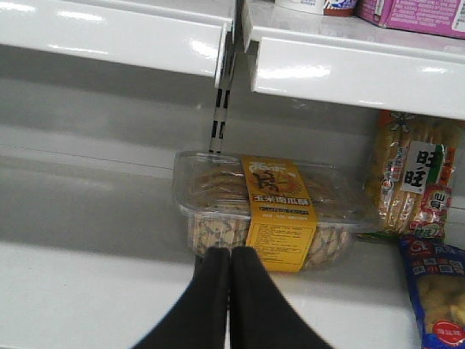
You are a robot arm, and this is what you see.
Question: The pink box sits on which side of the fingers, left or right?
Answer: Right

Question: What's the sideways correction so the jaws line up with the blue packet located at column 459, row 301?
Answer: Right 24.5 centimetres

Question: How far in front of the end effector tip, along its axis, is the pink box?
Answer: About 21.7 centimetres

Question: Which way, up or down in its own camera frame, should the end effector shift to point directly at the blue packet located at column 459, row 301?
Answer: Down

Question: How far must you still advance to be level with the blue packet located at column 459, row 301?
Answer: About 27.3 centimetres

